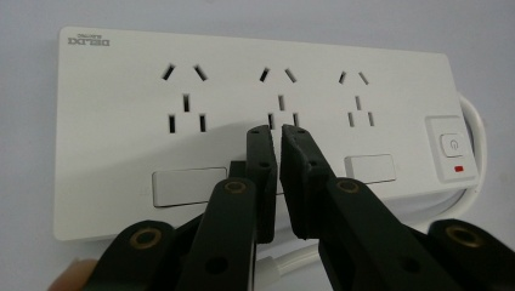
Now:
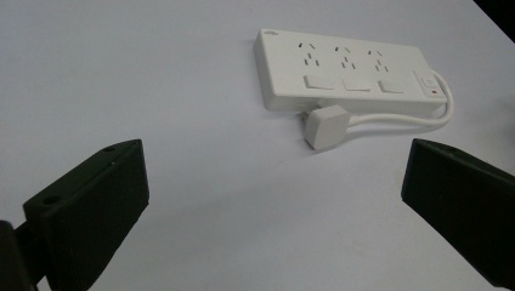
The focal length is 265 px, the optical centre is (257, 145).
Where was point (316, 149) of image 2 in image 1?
out of view
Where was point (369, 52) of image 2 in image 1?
[342, 77]
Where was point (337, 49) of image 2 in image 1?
[264, 75]
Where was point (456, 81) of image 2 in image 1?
[498, 110]
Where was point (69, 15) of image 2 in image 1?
out of view
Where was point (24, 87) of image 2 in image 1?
out of view
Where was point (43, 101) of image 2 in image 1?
out of view
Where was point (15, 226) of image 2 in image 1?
out of view
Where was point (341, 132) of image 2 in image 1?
out of view
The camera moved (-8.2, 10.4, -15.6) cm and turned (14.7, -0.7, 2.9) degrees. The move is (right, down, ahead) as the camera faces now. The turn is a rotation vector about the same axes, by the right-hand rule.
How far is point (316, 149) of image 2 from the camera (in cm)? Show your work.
In image 1: out of view, so can't triangulate
Depth ≈ 24.9 cm
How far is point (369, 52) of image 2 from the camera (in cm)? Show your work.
In image 1: (342, 77)
Lens distortion: small
With the camera's turn undone = (342, 77) rotated by (-14.7, 0.7, -2.9) degrees = (341, 142)
Disparity in y = 142 - 52 = 90 px
Pixels from centre = 142 - 145 = -3 px
Depth = (focal length × move down - pixels from centre × move ahead) / disparity = (265 × 10.4 - (-3) × (-15.6)) / 90 = (2756 - 46.8) / 90 = 2709.2 / 90 = 30.1 cm
